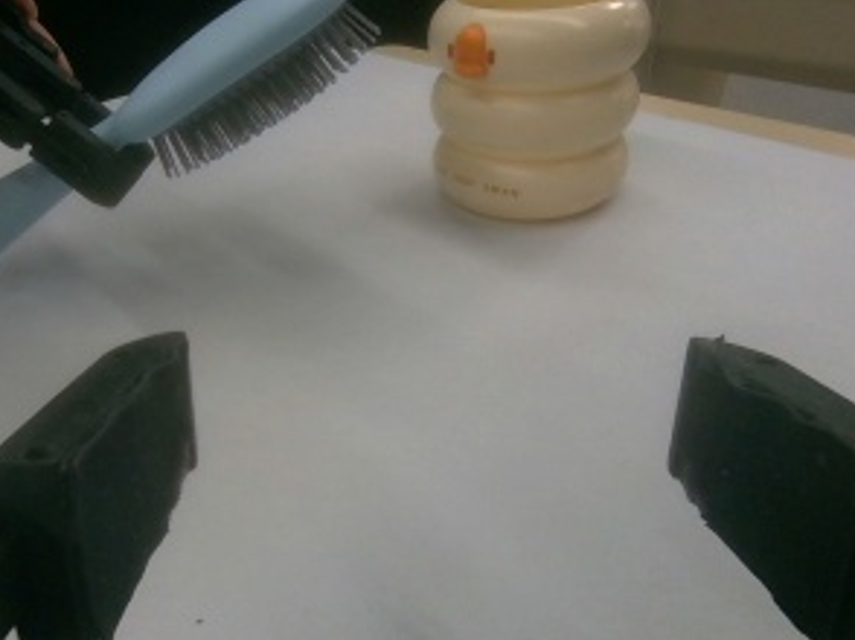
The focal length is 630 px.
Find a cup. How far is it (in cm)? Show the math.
Position in the image: (539, 91)
Opposite edges: (431, 98), (638, 98)
Size in the image = 638 - 431 = 207 px
Real size: about 9.8 cm
Distance from the camera = focal length * real size / size in the image = 630 * 9.8 / 207 = 29.8 cm
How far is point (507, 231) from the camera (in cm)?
31.7
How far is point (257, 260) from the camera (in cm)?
30.8
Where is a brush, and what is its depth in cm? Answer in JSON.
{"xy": [239, 53], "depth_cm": 23.3}
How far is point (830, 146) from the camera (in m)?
0.423
